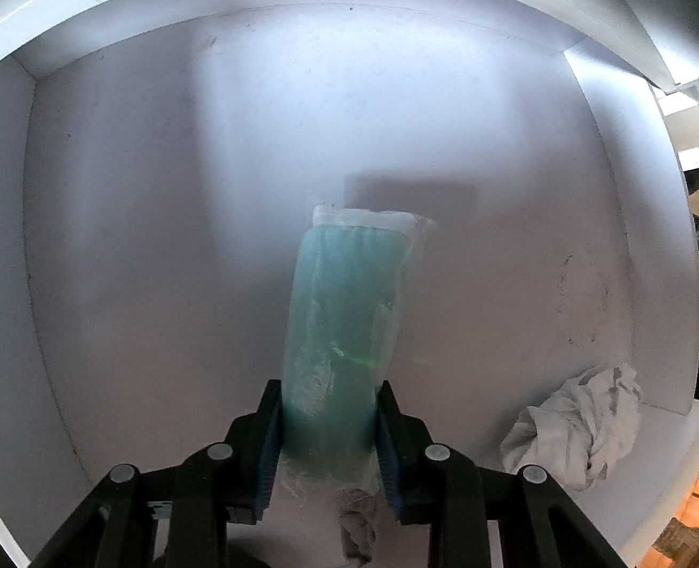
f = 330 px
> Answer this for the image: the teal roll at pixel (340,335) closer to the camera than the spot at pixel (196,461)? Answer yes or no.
No.
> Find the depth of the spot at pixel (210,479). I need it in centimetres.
6.0 centimetres.
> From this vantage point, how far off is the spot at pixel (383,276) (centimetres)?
9.9 centimetres.
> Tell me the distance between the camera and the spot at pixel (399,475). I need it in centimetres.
7.0 centimetres.
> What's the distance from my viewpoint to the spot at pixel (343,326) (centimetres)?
9.6 centimetres.
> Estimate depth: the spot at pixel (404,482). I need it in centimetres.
6.8 centimetres.
